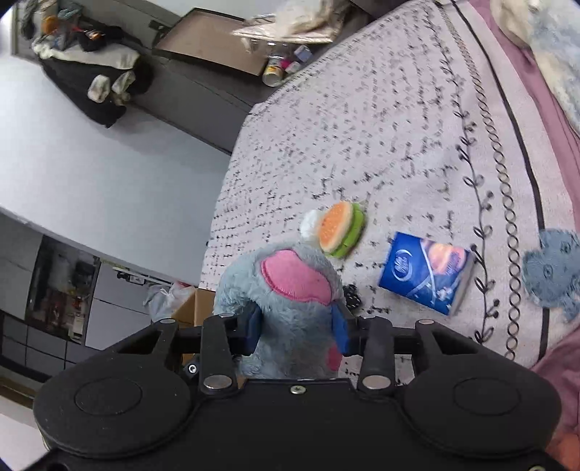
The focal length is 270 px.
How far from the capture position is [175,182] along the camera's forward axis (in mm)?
1505

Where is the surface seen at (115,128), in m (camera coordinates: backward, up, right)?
(-1.249, 0.659, -1.089)

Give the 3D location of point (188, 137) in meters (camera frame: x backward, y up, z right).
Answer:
(-1.591, 0.663, -0.718)

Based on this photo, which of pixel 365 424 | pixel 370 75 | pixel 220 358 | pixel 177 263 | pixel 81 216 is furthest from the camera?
pixel 177 263

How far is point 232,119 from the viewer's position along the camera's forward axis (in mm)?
1454

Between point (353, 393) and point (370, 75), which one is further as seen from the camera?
point (370, 75)

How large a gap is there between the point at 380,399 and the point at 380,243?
212 mm

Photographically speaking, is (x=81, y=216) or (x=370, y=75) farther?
(x=81, y=216)

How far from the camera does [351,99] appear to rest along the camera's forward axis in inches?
15.16

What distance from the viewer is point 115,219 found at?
4.056ft

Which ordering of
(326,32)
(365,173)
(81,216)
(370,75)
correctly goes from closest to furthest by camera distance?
(365,173), (370,75), (326,32), (81,216)

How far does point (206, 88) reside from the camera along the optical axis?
4.027 ft

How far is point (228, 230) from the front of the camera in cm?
58.2

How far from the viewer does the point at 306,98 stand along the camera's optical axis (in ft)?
1.67

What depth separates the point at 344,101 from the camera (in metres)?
0.40

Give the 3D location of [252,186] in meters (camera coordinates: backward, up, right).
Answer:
(-0.565, 0.112, -0.096)

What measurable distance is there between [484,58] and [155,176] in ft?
5.30

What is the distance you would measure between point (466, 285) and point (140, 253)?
150.8 cm

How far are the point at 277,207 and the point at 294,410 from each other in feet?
1.34

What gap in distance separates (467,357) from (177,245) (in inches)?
62.79

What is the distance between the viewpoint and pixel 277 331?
126 mm

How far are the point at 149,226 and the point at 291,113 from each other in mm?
1187
